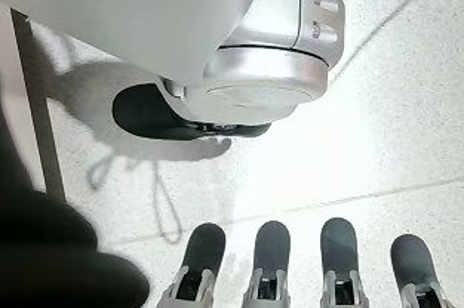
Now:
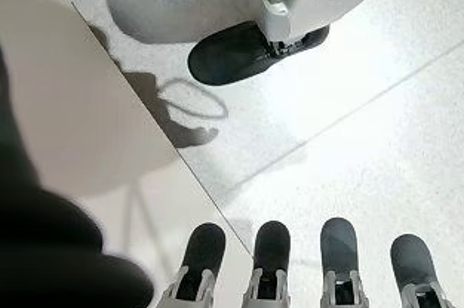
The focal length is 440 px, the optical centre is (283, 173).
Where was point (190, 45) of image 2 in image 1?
[122, 83]
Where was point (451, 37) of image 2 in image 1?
[385, 183]
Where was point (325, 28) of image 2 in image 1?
[264, 124]
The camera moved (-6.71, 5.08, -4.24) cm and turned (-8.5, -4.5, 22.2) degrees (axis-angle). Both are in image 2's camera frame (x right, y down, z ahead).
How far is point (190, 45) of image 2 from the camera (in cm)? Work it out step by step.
In image 1: (122, 83)
Lens distortion: small
Without the rotation = (122, 83) rotated by (8.5, 4.5, -22.2) degrees = (121, 80)
Shift in x = 121 - 190 = -69 px
Pixels from centre = 121 - 283 = -162 px
Depth = (focal length × move right - pixels from centre × move ahead) / shift = (440 × (-6.71) - (-162) × (-4.24)) / (-69) = (-2952.4 - 686.88) / (-69) = -3639.28 / (-69) = 52.7 cm
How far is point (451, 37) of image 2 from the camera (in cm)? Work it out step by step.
In image 1: (385, 183)
Lens distortion: small
Without the rotation = (385, 183) rotated by (8.5, 4.5, -22.2) degrees = (406, 71)
Shift in x = 406 - 451 = -45 px
Pixels from centre = 406 - 283 = 123 px
Depth = (focal length × move right - pixels from centre × move ahead) / shift = (440 × (-6.71) - 123 × (-4.24)) / (-45) = (-2952.4 - (-521.52)) / (-45) = -2430.88 / (-45) = 54.0 cm
